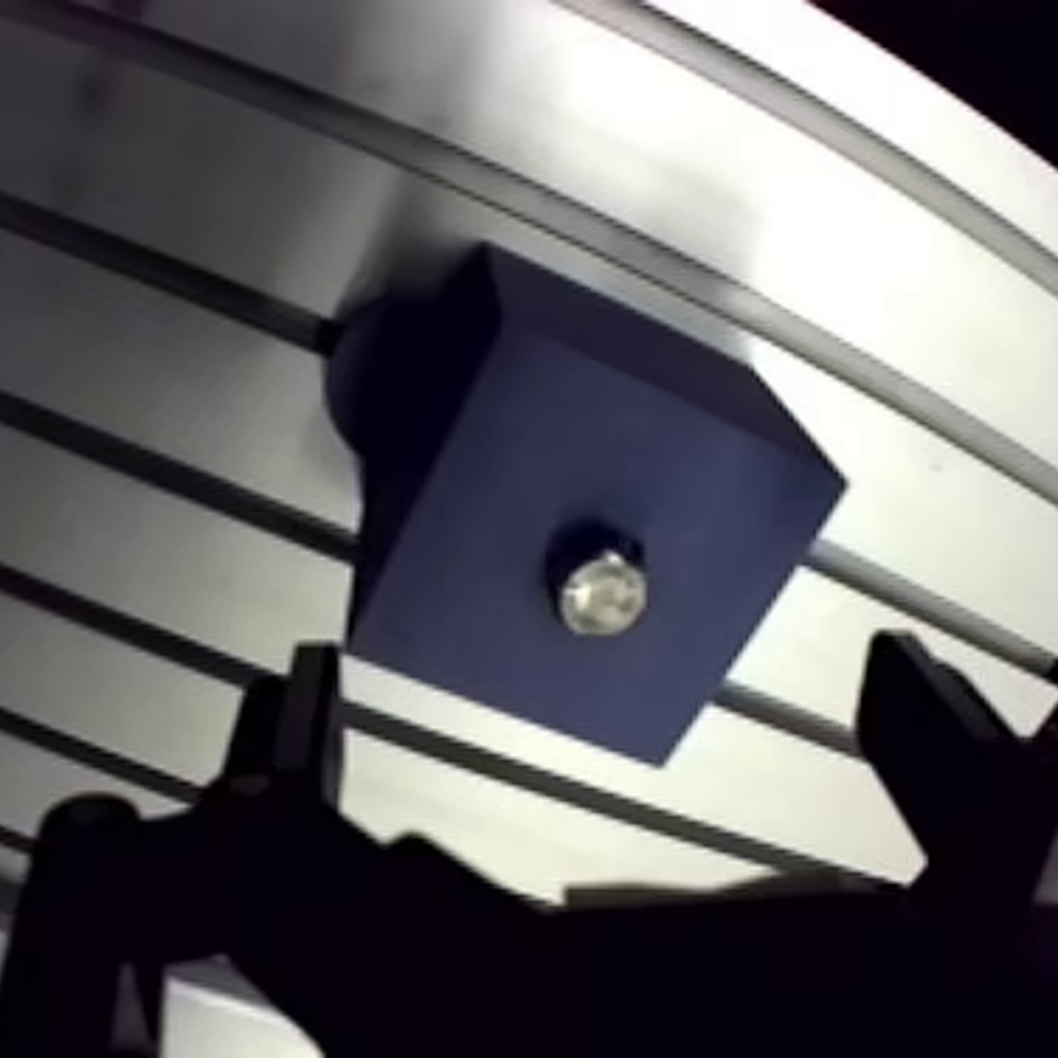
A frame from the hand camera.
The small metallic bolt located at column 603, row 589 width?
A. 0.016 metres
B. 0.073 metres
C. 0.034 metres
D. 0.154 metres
A.

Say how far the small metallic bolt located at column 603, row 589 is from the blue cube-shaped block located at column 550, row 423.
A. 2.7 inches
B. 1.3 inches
B.

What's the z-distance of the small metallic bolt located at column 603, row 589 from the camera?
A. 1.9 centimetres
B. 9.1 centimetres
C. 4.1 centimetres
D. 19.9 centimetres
D.

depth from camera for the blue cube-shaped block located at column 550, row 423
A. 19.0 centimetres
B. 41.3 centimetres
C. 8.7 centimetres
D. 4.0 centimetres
A.

